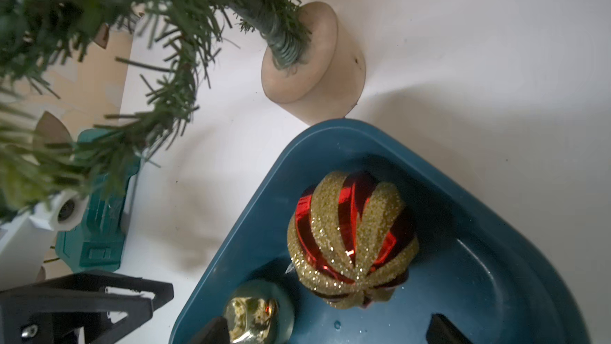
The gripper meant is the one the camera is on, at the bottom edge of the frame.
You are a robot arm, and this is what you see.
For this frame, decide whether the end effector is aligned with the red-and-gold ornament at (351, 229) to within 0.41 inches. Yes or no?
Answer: No.
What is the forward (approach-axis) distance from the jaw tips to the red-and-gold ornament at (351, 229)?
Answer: The red-and-gold ornament at (351, 229) is 1.4 inches ahead.
